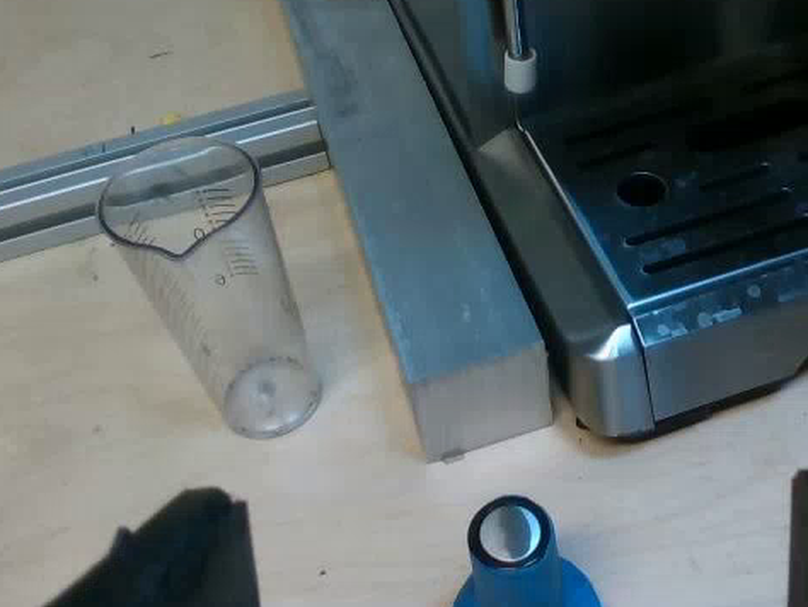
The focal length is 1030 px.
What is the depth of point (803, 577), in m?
0.108
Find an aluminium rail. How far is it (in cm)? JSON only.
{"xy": [38, 200], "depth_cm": 47.9}
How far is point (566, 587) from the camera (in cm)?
33.7
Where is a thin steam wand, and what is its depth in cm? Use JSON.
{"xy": [517, 12], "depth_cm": 38.6}
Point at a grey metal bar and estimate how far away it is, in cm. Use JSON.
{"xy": [421, 251], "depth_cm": 39.7}
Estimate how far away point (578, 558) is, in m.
0.363
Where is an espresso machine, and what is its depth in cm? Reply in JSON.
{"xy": [754, 285], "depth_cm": 36.4}
